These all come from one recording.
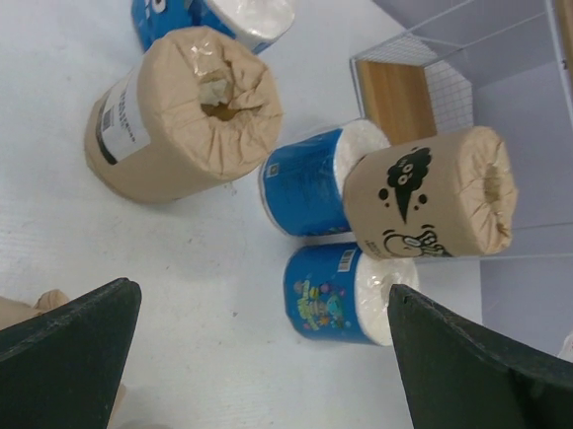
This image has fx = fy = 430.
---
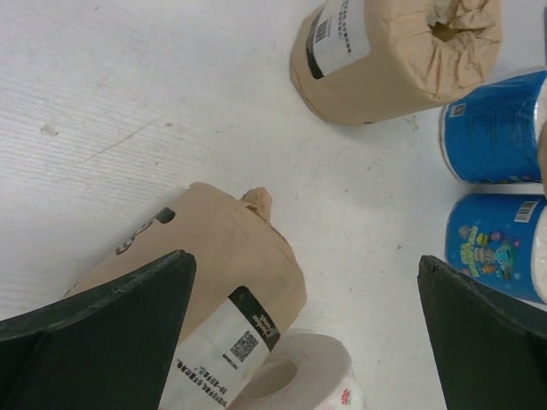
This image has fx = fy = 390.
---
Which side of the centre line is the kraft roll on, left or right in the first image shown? left
